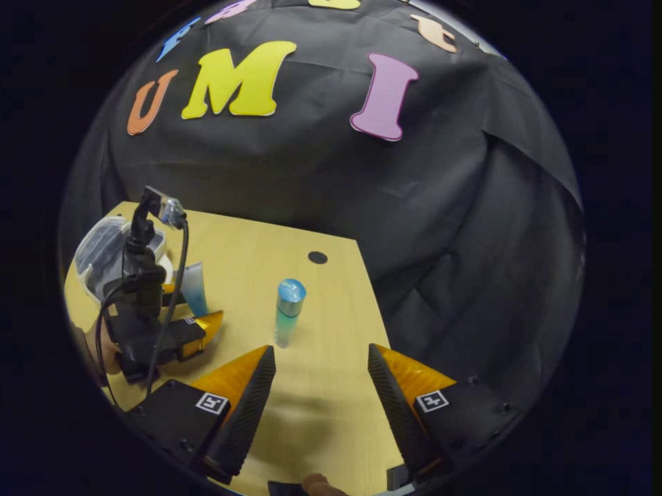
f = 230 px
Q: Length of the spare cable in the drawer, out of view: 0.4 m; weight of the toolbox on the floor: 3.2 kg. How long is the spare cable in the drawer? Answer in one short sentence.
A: The spare cable is 0.4 m long.
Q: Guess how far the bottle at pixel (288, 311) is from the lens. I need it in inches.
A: 10.4 in
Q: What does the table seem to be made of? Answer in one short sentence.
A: It seems to be made of light-coloured wood or a wood-look board.
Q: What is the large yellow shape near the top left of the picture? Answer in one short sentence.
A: It is a cut-out letter M.
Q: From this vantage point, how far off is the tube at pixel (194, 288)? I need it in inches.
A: 10.6 in
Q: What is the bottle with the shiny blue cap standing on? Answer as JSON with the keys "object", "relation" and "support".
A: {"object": "bottle with the shiny blue cap", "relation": "on", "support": "table"}
